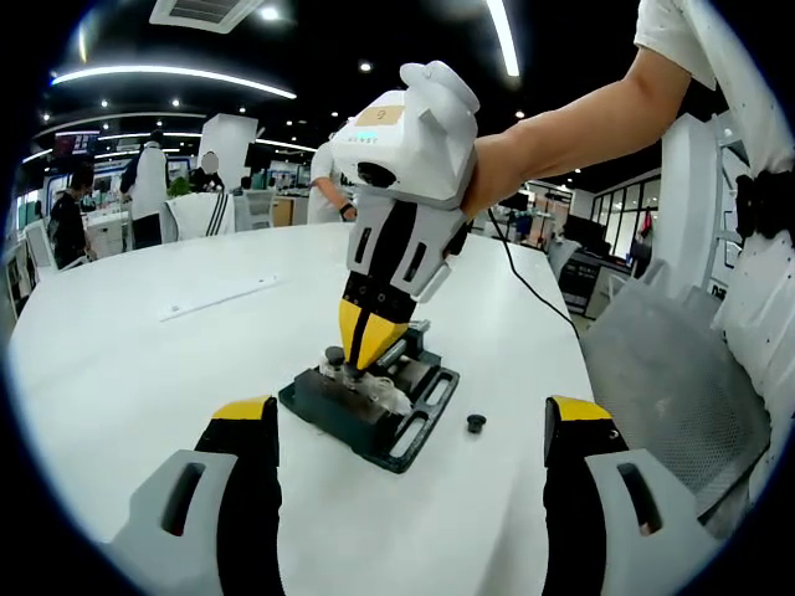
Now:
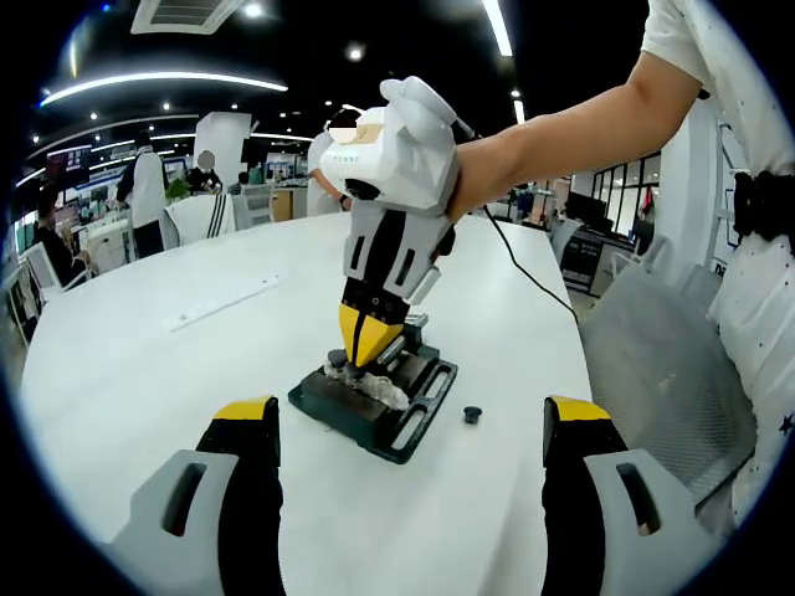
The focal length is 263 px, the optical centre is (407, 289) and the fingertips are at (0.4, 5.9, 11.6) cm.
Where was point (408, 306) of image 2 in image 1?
[415, 303]
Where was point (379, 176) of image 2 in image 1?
[397, 160]
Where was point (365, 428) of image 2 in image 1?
[363, 432]
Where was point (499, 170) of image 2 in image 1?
[513, 167]
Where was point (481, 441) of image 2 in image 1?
[484, 450]
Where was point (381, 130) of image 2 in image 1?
[402, 113]
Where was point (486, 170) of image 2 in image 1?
[500, 166]
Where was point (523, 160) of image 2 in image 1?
[534, 157]
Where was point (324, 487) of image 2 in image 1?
[315, 495]
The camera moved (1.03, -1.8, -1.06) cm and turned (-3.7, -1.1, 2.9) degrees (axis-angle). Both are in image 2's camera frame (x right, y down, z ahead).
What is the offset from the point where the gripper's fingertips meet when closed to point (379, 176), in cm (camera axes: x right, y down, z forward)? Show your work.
In image 1: (397, 160)
Lens distortion: too large to triangulate
Estimated depth: about 13.1 cm
Right of the camera: about -1.5 cm
Down from the camera: about -6.0 cm
Offset = (right, down, depth) - fingertips = (-1.5, -6.0, 13.1) - (0.4, 5.9, 11.6) = (-1.9, -11.9, 1.5) cm
Between the fingers? no
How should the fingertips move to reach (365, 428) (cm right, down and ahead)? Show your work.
In image 1: (363, 432)
Lens distortion: too large to triangulate
Estimated depth: about 19.6 cm
Right of the camera: about -3.5 cm
Down from the camera: about 11.7 cm
Offset = (right, down, depth) - fingertips = (-3.5, 11.7, 19.6) - (0.4, 5.9, 11.6) = (-3.9, 5.8, 8.0) cm
Between the fingers? no
